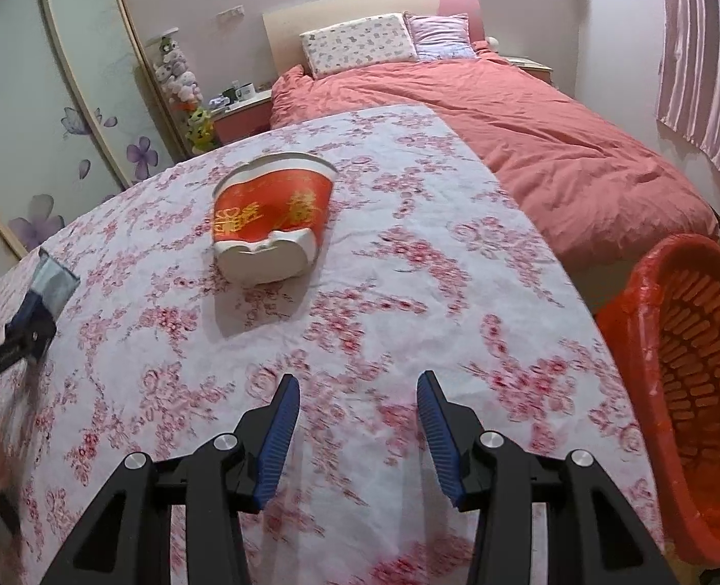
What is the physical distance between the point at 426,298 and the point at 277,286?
0.269 feet

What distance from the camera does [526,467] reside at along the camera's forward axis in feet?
0.20

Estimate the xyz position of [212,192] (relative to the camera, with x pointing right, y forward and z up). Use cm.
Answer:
(-13.9, 26.5, 9.5)

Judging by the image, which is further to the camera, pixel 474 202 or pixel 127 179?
pixel 127 179

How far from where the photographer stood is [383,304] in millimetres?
154

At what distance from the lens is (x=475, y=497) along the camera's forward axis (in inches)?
2.34

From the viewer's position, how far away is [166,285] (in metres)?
0.19

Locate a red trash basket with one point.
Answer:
(694, 394)

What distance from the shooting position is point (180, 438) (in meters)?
0.12

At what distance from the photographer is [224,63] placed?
157.2 cm

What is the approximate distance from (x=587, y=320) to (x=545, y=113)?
119.2cm

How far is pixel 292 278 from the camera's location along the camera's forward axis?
0.576 feet

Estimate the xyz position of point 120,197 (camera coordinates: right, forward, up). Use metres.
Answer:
(-0.341, 0.341, 0.139)

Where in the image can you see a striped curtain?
(715,61)

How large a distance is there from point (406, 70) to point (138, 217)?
169.6cm

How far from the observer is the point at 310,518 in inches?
3.78

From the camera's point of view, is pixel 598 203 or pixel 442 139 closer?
pixel 442 139

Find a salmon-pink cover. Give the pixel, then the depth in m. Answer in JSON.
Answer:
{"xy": [540, 122], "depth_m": 0.846}

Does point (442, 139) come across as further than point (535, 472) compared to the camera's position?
Yes

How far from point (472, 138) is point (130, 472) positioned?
96.2 cm
